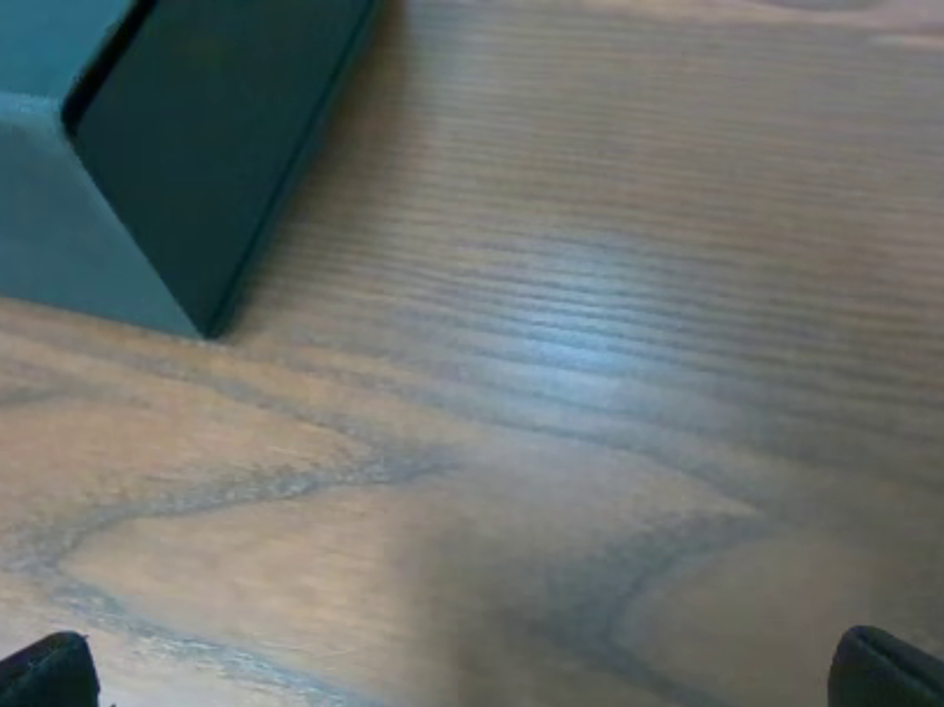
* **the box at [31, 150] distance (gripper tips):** 5.3 inches.
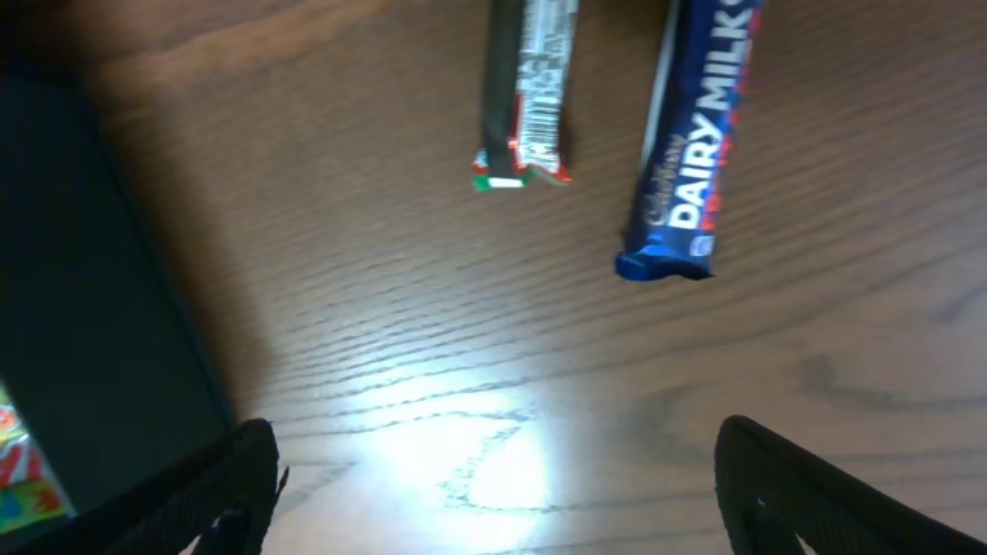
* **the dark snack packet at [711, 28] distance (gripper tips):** 6.0 inches.
